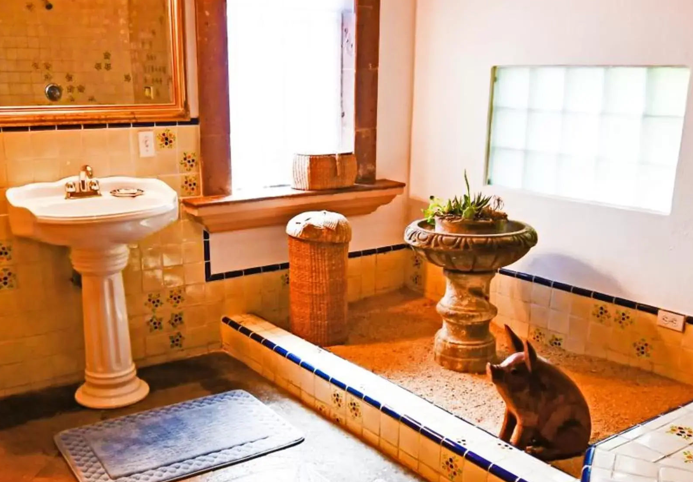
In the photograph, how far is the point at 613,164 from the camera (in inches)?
146

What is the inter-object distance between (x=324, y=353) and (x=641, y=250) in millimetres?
1564

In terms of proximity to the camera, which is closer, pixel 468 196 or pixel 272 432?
pixel 272 432

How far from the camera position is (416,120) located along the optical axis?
468cm

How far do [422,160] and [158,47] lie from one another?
1757 millimetres

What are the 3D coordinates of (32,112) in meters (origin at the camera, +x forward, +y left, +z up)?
(3.35, 1.38, 0.56)

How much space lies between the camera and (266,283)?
4229 mm

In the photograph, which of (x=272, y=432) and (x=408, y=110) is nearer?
(x=272, y=432)

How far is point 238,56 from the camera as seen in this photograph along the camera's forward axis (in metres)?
4.21

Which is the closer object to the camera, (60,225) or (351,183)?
(60,225)

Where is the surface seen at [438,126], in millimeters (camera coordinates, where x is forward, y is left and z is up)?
(4542, -554, 677)

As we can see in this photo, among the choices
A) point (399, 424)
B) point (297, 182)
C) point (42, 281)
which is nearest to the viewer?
point (399, 424)

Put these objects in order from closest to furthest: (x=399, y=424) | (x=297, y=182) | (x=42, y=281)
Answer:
1. (x=399, y=424)
2. (x=42, y=281)
3. (x=297, y=182)

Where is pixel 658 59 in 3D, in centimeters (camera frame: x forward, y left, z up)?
(336, -138, 79)

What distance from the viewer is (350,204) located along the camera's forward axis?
14.3ft

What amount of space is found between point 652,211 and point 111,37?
262 cm

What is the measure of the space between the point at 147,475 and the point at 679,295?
243 centimetres

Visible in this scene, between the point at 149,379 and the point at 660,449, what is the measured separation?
2.43 m

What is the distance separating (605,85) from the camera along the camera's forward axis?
12.1 feet

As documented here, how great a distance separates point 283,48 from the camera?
436 cm

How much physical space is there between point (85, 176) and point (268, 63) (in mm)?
1369

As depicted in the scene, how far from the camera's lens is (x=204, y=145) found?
386 centimetres

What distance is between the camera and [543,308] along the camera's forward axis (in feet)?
13.0
